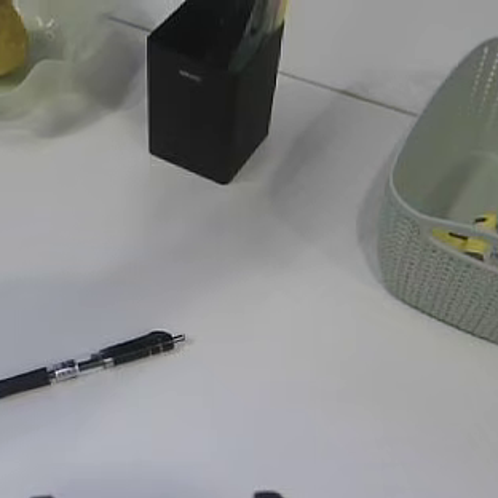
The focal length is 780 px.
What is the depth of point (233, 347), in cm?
52.4
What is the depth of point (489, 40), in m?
0.562
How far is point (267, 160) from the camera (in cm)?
62.9
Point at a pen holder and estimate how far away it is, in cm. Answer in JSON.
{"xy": [209, 112], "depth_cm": 56.6}
